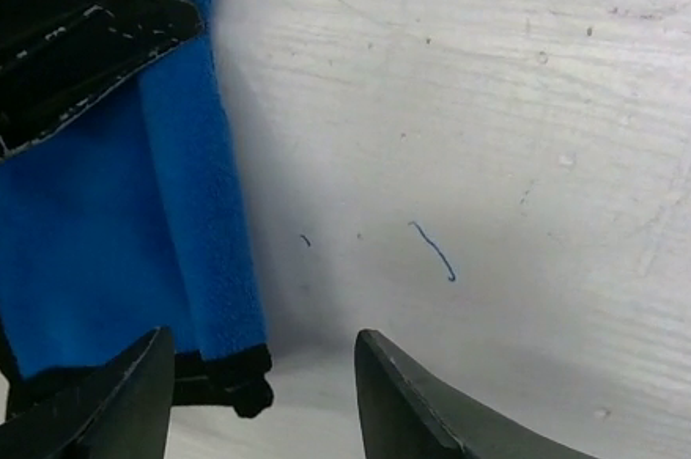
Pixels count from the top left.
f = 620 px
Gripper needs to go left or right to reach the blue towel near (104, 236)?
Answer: Hmm, left.
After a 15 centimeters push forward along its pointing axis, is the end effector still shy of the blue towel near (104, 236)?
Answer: No
